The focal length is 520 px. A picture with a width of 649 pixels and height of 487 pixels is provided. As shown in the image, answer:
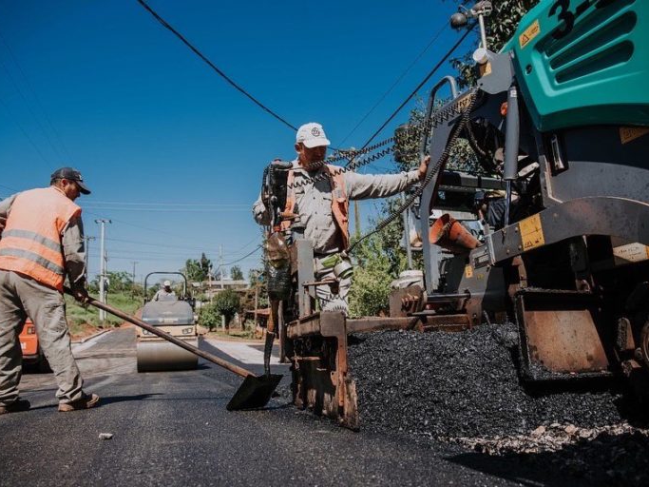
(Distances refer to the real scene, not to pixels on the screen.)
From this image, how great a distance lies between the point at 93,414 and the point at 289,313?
1.59 meters

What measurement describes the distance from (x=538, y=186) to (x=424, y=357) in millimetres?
1268

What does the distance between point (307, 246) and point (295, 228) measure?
0.30 metres

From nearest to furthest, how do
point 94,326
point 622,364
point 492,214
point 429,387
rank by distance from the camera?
point 622,364, point 429,387, point 492,214, point 94,326

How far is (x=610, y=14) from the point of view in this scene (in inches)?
89.7

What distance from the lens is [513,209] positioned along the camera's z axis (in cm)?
343

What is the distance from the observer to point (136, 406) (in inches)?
163

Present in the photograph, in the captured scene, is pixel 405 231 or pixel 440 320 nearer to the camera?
pixel 440 320

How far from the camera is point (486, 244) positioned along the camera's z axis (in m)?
3.36

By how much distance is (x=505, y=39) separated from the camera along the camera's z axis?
7.87 metres

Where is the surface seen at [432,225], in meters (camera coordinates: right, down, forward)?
(0.83, -0.14, 4.02)

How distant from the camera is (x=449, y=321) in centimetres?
385

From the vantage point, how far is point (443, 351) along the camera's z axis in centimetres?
328

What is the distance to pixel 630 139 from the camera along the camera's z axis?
232cm

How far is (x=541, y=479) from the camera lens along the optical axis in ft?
6.51

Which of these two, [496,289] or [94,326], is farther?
[94,326]

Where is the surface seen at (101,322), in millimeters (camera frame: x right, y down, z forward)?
(-18017, 6400, 41282)

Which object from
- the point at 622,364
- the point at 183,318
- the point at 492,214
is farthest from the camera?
the point at 183,318

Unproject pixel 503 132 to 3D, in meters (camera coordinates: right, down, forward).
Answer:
(1.14, -0.71, 3.35)

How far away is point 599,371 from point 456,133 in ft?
6.02

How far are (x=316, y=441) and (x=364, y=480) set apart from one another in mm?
641

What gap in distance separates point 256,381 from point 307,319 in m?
0.77

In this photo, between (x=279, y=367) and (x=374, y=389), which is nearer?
(x=374, y=389)
